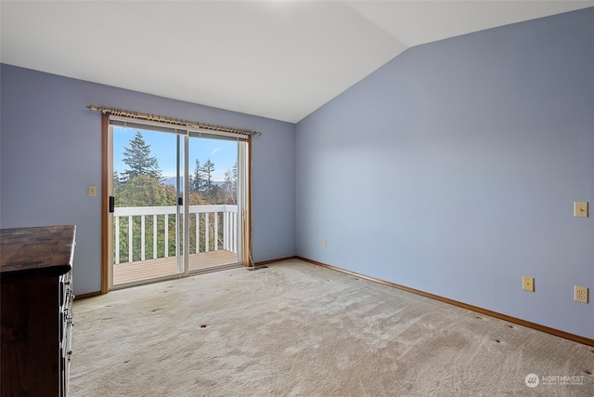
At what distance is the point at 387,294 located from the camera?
10.3 feet

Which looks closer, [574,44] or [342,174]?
[574,44]

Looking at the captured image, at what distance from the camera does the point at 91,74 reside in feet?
9.34

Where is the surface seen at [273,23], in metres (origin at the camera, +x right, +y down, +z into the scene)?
(-0.21, -1.57, 2.55)

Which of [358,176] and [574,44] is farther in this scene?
[358,176]

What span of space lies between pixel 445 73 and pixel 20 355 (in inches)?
140

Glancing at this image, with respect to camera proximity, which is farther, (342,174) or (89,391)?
(342,174)

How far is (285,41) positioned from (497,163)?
230 cm

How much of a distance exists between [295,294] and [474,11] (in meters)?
3.09

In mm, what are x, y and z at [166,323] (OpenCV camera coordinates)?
(-1119, 1067, 2428)

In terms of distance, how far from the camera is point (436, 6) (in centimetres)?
233

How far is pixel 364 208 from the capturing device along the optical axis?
371cm

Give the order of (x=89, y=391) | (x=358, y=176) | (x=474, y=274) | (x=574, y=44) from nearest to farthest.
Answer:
(x=89, y=391), (x=574, y=44), (x=474, y=274), (x=358, y=176)

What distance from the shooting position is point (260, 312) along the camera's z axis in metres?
2.64

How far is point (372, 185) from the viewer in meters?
3.60

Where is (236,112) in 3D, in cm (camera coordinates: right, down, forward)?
(-87, -124, 405)

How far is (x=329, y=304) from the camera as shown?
2844 millimetres

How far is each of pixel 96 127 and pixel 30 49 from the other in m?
0.80

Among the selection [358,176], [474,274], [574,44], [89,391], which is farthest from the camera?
[358,176]

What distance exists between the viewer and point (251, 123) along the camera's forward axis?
4.23 meters

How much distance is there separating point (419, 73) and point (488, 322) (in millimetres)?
2551

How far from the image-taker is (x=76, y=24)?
2.26m

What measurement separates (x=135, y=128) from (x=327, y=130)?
2.49 meters
